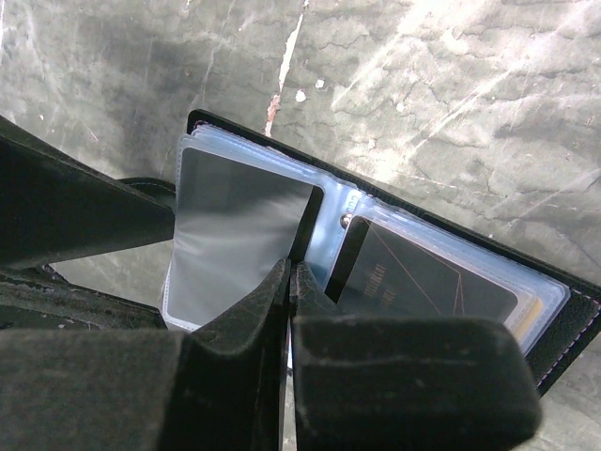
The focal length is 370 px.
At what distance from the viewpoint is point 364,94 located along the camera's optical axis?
11.8cm

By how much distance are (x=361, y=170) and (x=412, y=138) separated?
0.021m

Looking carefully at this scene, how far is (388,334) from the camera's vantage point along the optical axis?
0.033m

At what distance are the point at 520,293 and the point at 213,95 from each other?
12.9 cm

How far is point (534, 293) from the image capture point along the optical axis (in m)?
0.105

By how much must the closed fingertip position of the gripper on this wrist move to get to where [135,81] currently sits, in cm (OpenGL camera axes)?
(-7.5, 8.1, -1.7)

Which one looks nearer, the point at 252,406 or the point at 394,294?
the point at 252,406

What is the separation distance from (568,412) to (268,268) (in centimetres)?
11.4

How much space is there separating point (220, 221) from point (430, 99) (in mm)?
87

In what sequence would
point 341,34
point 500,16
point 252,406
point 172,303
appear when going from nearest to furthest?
point 252,406, point 500,16, point 341,34, point 172,303

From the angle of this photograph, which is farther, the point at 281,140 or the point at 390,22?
the point at 281,140

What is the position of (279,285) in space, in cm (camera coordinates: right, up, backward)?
(-0.9, -1.9, -11.3)

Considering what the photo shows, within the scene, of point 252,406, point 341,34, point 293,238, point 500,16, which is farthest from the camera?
point 293,238

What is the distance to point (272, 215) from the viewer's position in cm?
13.8

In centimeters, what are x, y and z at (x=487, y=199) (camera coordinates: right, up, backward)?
(5.4, 0.7, -11.0)

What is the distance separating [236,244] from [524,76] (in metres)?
0.111

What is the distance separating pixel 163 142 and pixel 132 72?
0.033m

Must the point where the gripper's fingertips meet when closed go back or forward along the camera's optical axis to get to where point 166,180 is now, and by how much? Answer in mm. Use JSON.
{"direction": "forward", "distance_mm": 29}

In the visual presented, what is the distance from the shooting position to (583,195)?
0.323 ft

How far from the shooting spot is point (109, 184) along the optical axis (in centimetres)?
13.6

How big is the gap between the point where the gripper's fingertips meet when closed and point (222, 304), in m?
0.040

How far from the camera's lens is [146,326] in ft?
0.319

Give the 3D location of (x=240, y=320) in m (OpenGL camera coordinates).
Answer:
(-0.015, -0.022, -0.085)

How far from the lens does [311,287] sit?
0.110m

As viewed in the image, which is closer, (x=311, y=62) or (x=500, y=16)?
(x=500, y=16)

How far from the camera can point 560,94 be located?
0.308 ft

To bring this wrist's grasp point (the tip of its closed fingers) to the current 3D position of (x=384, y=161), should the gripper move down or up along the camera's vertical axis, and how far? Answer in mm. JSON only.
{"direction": "up", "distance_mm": 37}
